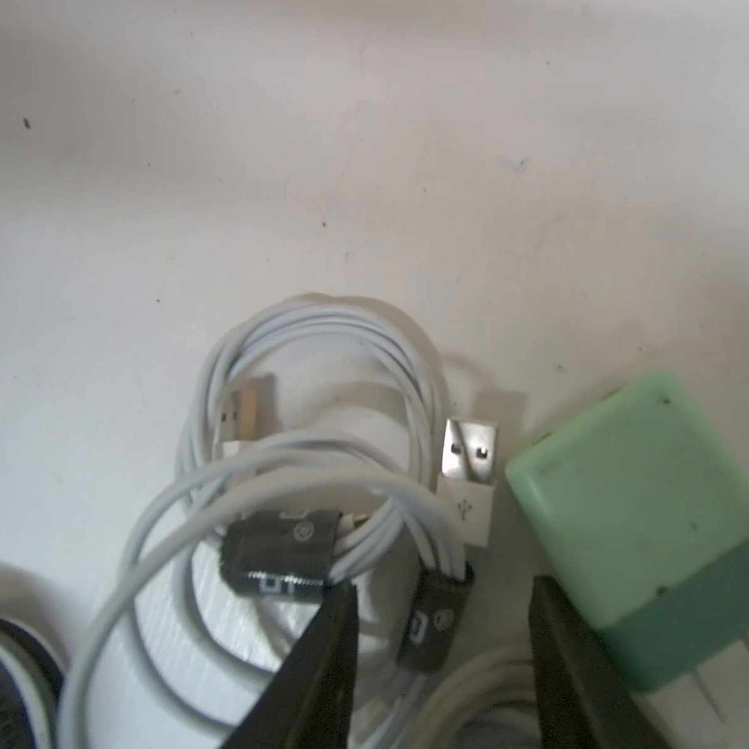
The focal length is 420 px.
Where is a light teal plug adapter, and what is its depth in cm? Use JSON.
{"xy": [649, 512], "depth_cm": 8.0}
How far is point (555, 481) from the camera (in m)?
0.083
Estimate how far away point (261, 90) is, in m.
0.132
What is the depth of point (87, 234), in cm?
13.0
